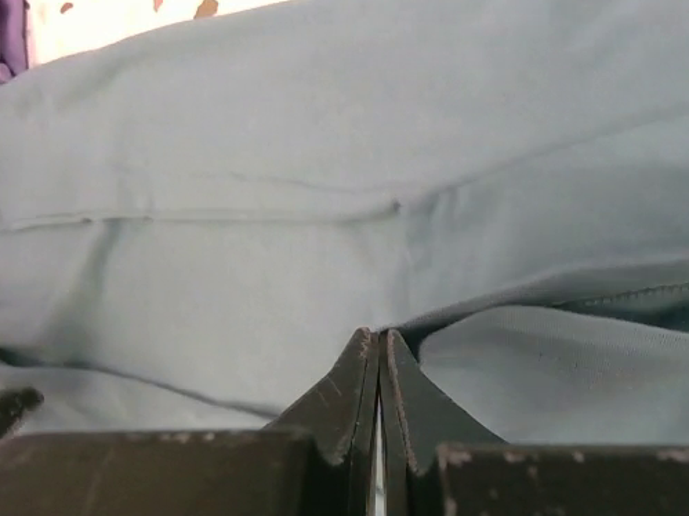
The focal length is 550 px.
**Question:** Along the viewing direction, how far away is the point at (x=209, y=156)?
[A] 309 mm [B] 1140 mm [C] 593 mm
**Answer:** [A]

**Question:** In three-dimensional space, how far apart are the point at (x=588, y=358) and the point at (x=209, y=156)?
[A] 124 mm [B] 221 mm
**Answer:** [B]

**Question:** What's the length of the vector from the point at (x=134, y=170) to the point at (x=176, y=24)?
[A] 90 mm [B] 381 mm [C] 185 mm
**Answer:** [A]

**Question:** Estimate the distance between the camera and the point at (x=337, y=315).
[A] 274 mm [B] 150 mm
**Answer:** [A]

**Question:** distance camera the point at (x=176, y=24)
[A] 313 mm [B] 194 mm
**Answer:** [A]

**Question:** How far is the point at (x=134, y=170) from me, looking through this camera?
[A] 344 mm [B] 522 mm [C] 793 mm
**Answer:** [A]

